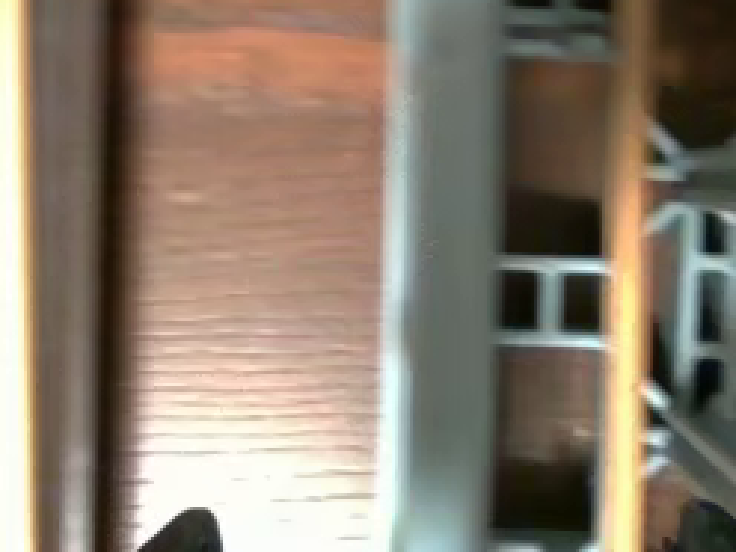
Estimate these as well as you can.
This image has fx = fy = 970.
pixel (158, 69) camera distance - 0.216 metres
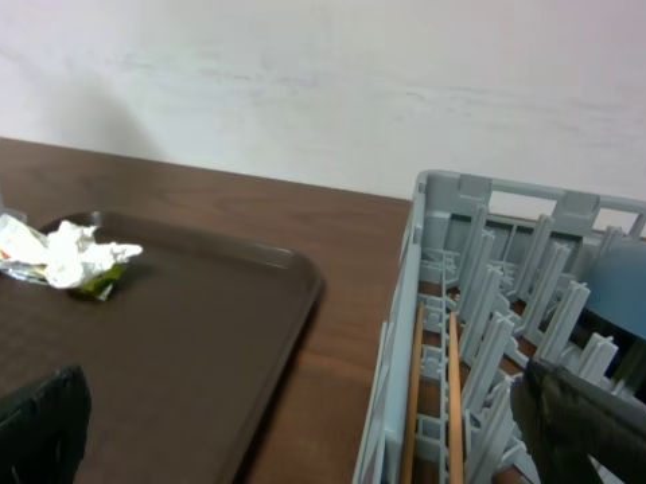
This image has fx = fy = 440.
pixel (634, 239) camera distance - 0.405 metres
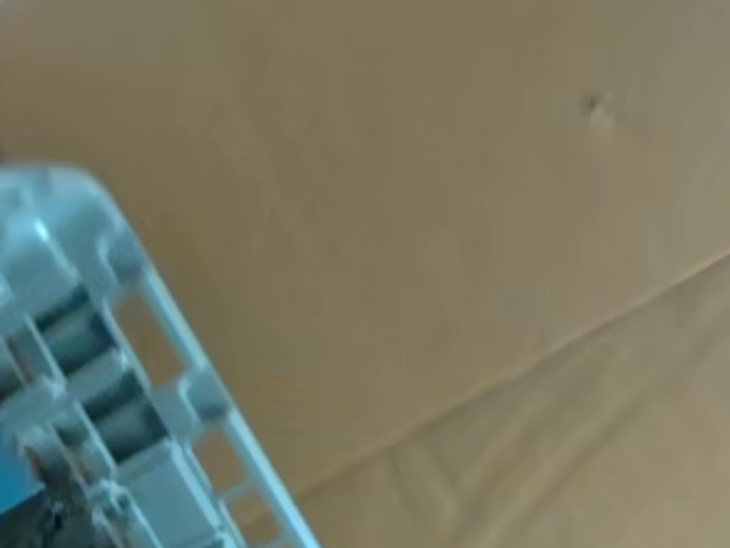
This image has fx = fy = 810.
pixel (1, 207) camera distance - 0.438 metres
